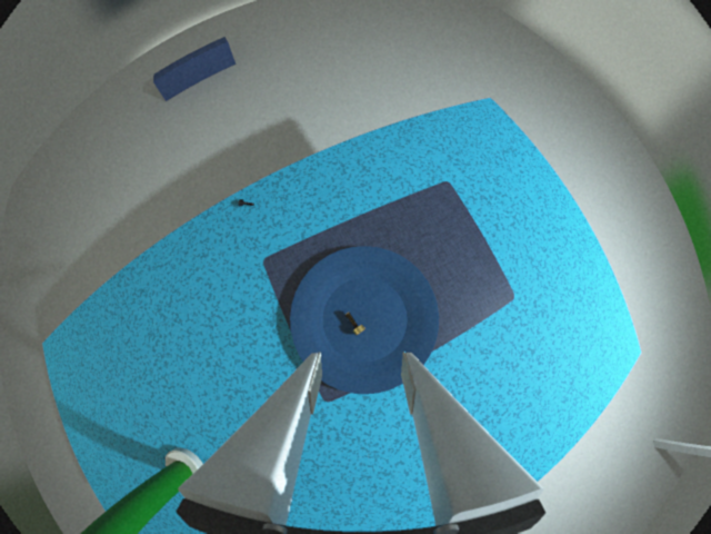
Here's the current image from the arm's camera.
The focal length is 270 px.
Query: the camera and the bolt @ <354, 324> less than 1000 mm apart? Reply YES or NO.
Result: YES
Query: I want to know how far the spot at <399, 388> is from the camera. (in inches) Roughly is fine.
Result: ~16 in
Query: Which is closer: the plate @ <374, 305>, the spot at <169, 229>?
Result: the plate @ <374, 305>
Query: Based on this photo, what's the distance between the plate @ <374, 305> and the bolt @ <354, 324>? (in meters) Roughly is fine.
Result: ~0.05 m
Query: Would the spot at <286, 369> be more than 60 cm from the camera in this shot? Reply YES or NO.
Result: NO
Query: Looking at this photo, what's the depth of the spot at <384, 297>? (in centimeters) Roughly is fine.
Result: ~43 cm
